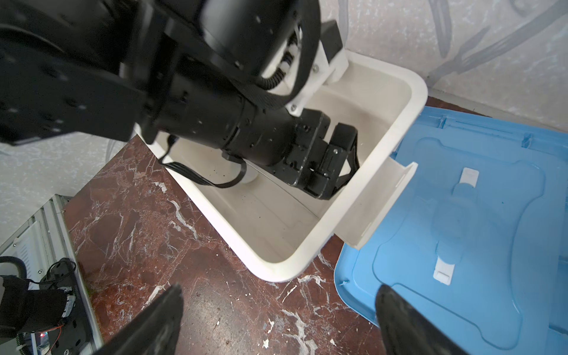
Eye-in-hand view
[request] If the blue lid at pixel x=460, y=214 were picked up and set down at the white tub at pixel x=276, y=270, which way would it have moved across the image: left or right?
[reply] Left
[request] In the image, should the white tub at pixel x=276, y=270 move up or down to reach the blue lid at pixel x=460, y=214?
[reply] Up
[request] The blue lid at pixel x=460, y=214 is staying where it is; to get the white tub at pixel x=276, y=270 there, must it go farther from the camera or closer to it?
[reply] Farther
